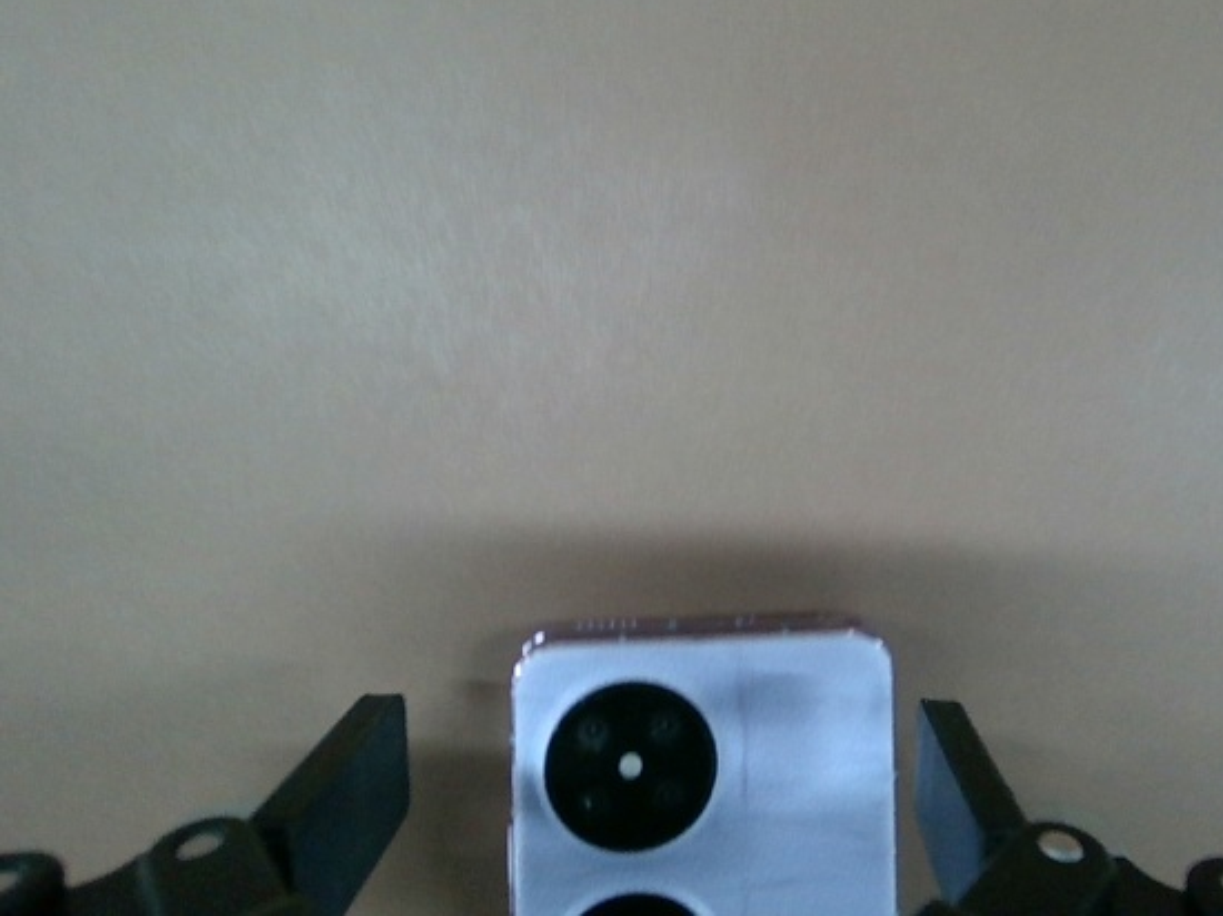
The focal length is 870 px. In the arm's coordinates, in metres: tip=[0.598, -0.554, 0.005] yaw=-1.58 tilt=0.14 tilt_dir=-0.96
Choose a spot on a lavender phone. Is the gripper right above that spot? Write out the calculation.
Lavender phone: at (708, 770)
Where the gripper would land: (664, 717)
Gap right in the image: about 0.006 m
Gap up in the image: about 0.000 m
Image right, in the arm's axes = (cos(yaw), sin(yaw)) = (cos(-1.58), sin(-1.58)) = (-0.009, -1.000)
Image up, in the arm's axes = (-sin(yaw), cos(yaw)) = (1.000, -0.009)
Move = gap right * image right + gap up * image up = 0.006 * (-0.009, -1.000) + 0.000 * (1.000, -0.009) = (0.000, -0.006) m
New position = tip + move = (0.598, -0.554) + (0.000, -0.006) = (0.598, -0.560) m
Distance to move = sqrt(0.000^2 + (-0.006)^2) = 0.006 m
Lined up (within 0.02 m)? 0.006 < 0.02, so yes
